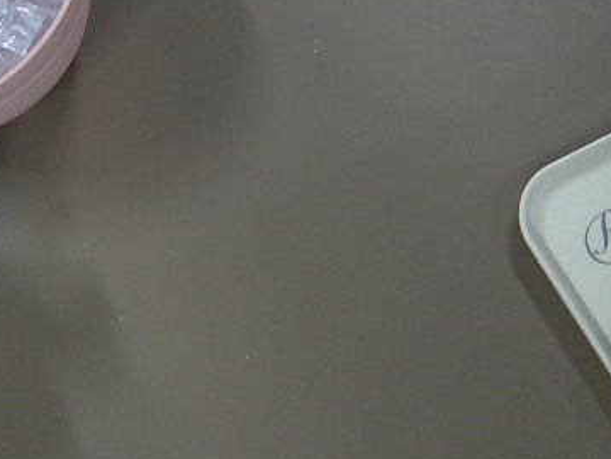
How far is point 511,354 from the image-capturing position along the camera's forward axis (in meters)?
0.448

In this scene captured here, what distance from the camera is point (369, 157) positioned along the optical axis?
485 millimetres

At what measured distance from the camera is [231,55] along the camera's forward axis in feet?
1.671

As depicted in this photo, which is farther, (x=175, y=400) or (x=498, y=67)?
(x=498, y=67)

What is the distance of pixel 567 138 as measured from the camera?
1.577ft

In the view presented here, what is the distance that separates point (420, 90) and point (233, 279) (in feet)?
0.538

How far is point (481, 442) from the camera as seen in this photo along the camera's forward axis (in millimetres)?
436

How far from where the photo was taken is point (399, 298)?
460mm

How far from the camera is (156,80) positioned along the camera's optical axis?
0.508 metres

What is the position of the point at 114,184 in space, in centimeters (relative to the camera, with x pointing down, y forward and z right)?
(-2.8, 48.9, -12.0)

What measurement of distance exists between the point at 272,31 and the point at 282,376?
22.1 cm

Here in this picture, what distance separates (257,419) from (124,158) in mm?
180

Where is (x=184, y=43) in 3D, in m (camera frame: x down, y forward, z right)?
(-0.124, 0.514, -0.080)

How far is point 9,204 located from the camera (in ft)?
1.603

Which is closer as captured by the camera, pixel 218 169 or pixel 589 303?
pixel 589 303

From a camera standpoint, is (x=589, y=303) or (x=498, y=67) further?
(x=498, y=67)

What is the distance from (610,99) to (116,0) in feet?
1.058

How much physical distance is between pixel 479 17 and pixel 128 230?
0.258 m

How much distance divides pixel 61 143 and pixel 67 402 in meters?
0.163

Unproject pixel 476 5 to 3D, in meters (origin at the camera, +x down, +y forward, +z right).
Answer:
(-0.142, 0.509, 0.108)

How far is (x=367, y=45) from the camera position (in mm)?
506
